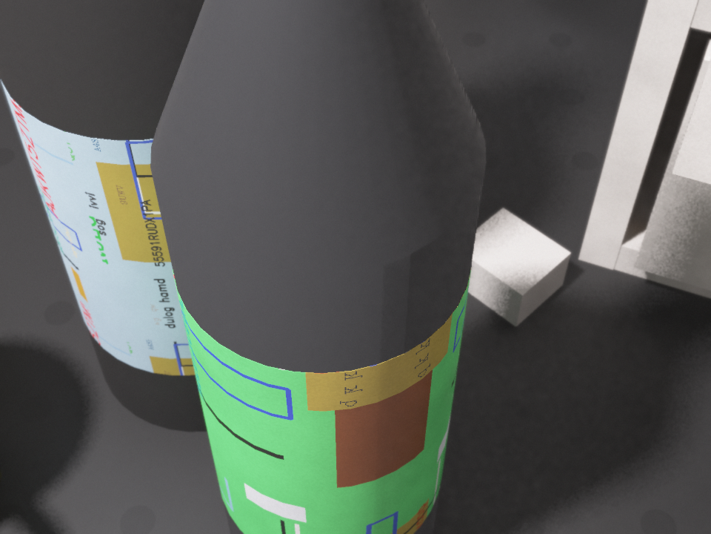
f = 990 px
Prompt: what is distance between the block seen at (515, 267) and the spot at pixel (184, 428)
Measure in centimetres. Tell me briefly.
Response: Roughly 15.1 cm.

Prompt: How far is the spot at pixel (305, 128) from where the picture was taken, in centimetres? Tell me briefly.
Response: About 18.7 cm.

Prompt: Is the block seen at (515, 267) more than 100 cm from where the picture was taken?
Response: No.

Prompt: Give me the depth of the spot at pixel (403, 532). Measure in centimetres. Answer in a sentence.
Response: I'd estimate 31.1 cm.

